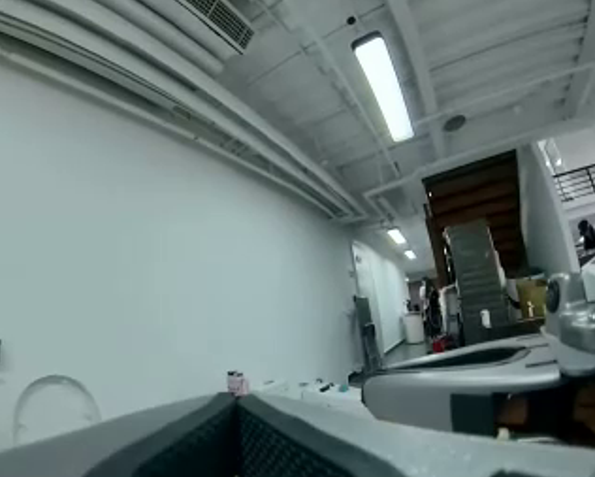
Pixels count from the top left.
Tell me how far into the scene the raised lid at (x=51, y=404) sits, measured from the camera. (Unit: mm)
670
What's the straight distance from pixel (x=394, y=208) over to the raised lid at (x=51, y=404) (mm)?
4667
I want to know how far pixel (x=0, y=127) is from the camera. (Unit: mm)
861
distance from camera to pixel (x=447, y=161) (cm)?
329.9
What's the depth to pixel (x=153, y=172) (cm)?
168.7
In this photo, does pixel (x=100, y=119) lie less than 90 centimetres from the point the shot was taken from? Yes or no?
No
